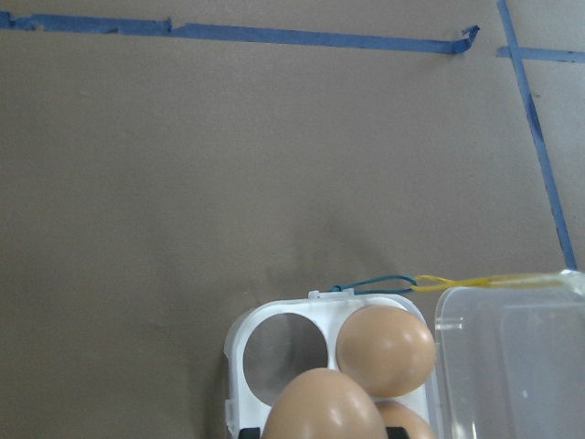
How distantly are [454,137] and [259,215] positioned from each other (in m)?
0.154

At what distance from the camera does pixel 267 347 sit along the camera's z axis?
22.3 centimetres

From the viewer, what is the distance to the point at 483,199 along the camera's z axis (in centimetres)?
29.3

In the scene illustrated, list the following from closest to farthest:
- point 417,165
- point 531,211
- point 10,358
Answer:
point 10,358, point 417,165, point 531,211

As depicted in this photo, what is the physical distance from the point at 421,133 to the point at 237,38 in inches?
5.30

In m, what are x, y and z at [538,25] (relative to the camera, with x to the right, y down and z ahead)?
(0.202, -0.162, 0.348)

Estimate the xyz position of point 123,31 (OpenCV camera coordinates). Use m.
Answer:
(-0.094, -0.106, 0.235)

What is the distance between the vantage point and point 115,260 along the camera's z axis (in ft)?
0.692

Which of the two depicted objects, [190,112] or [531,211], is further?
[531,211]

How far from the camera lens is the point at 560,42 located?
1.157ft

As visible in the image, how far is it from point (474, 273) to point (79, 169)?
9.56 inches

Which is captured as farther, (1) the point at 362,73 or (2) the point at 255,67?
(1) the point at 362,73

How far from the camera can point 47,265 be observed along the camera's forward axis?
0.659ft

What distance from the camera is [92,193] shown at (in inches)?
8.41

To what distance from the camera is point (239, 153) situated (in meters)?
0.243

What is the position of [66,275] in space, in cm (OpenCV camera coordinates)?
(-10.8, 2.6, 20.2)

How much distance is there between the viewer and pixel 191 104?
9.43 inches

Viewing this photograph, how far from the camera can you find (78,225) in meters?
0.209

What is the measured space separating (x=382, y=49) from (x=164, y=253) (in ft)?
0.652

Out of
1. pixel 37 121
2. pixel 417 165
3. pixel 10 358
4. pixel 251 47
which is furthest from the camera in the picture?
pixel 417 165

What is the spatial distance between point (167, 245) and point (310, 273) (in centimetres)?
8.0

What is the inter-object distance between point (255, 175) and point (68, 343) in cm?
12.6

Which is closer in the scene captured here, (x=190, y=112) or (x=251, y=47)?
(x=190, y=112)
